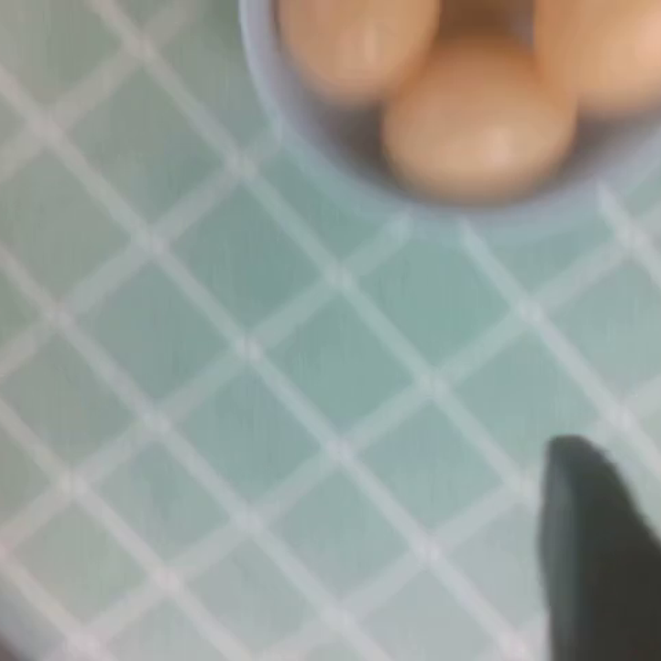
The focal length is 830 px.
Prompt: width of the egg at pixel 478,130 in m? Digits only.
Response: 0.044

Prompt: The egg at pixel 478,130 is how far from the camera in m? Digits only.
Response: 0.225

